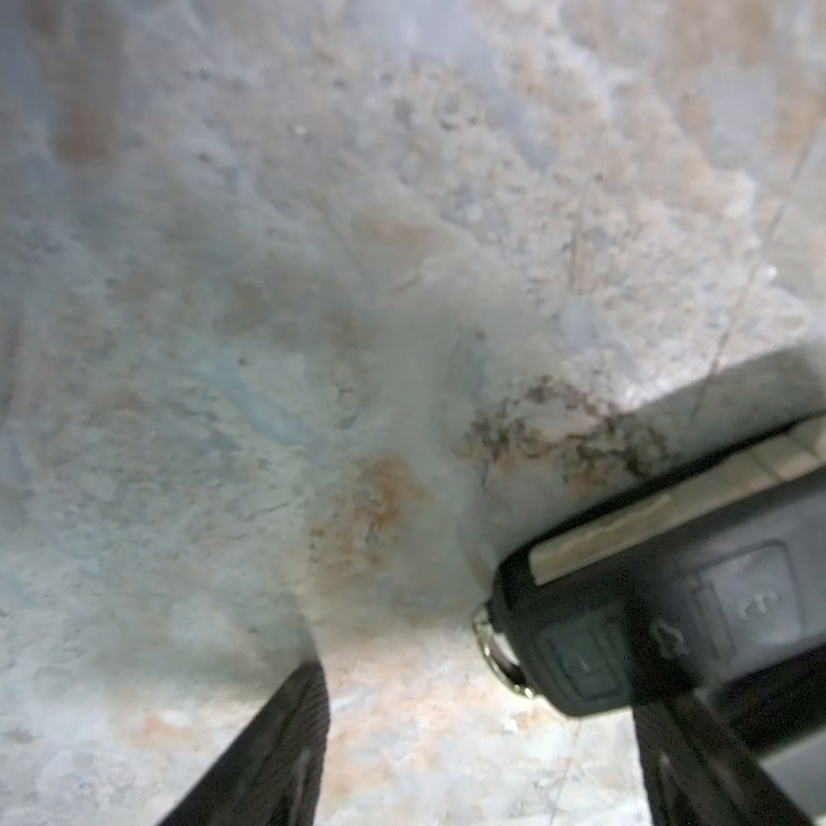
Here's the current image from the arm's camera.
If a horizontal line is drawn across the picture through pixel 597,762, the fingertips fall above it.
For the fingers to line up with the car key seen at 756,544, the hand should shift 0.04 m to the right.
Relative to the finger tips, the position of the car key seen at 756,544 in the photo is higher.
